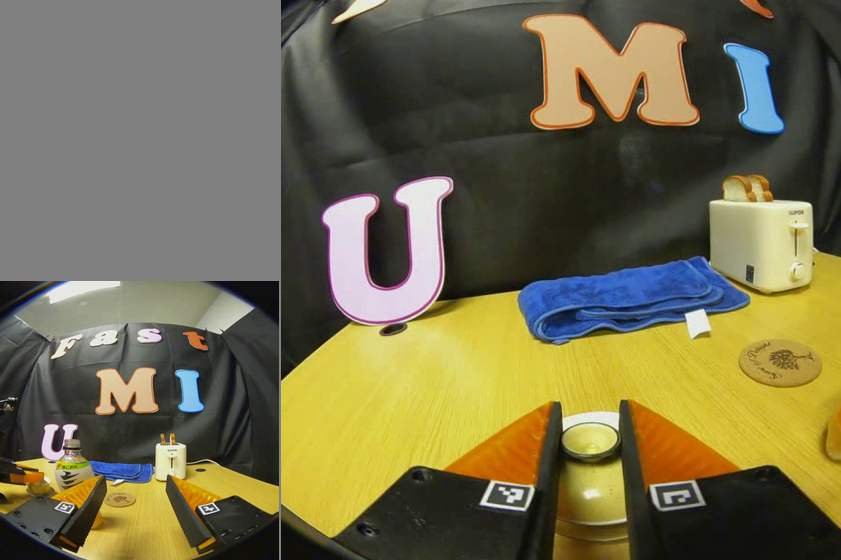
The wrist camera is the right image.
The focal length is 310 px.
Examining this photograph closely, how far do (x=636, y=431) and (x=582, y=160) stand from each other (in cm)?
51.6

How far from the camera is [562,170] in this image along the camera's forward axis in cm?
52.1

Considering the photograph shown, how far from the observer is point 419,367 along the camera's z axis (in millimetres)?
322

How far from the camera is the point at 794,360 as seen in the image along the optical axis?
0.692ft

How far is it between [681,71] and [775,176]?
1.198 ft

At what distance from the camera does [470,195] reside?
521mm

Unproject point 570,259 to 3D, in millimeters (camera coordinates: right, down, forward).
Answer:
(19, -46, 595)

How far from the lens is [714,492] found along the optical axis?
0.058 metres

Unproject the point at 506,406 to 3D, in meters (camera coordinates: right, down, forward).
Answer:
(-0.050, 0.125, 0.242)

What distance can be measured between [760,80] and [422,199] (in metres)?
0.812

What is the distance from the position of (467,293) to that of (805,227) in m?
0.614

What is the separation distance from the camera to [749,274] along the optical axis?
1.334 feet

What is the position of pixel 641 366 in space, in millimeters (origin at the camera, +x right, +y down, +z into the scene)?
(78, 96, 279)

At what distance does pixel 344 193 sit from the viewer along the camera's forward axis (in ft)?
1.562

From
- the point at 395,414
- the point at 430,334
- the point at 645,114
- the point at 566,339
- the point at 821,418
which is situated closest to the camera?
the point at 821,418

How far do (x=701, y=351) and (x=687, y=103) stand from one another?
0.545m

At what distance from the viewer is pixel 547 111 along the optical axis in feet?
1.535

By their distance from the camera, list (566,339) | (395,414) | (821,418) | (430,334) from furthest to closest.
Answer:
(430,334)
(566,339)
(395,414)
(821,418)

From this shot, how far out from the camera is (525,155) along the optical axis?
1.649ft

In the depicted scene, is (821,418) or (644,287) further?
(644,287)

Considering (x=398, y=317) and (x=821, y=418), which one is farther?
(x=398, y=317)

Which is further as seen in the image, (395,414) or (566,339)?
(566,339)

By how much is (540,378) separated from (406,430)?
0.143m
